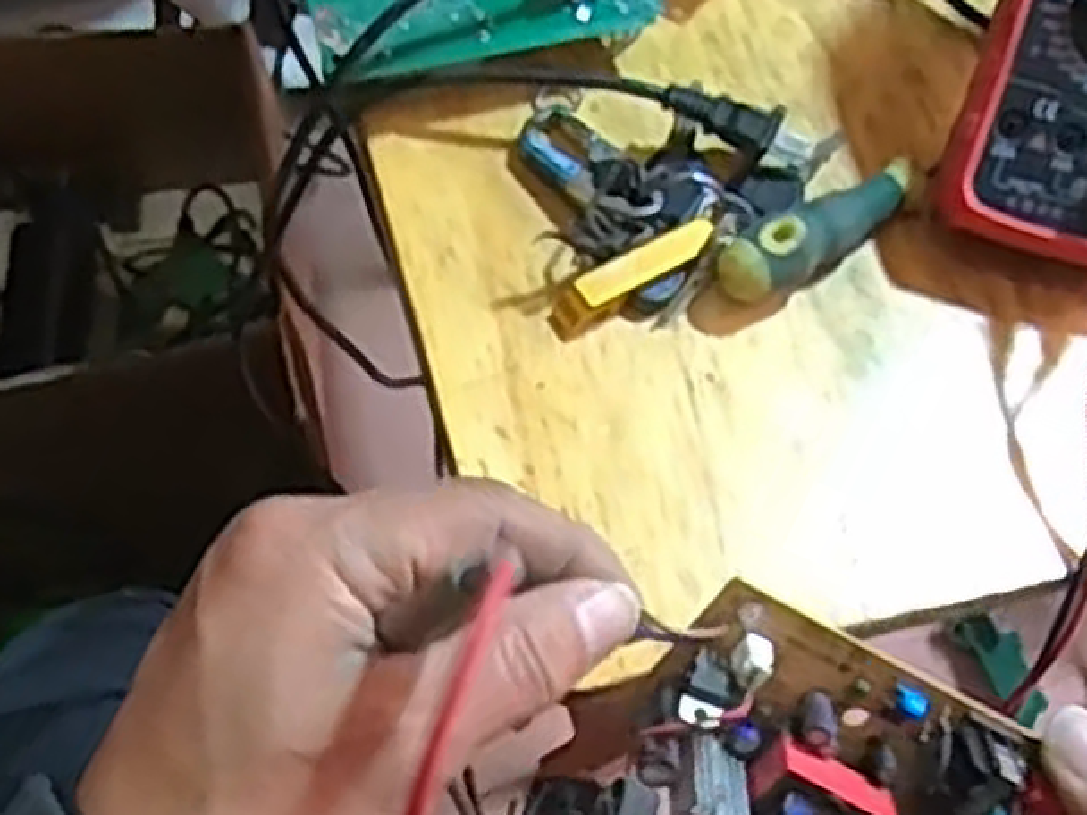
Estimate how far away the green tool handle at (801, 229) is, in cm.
47.3
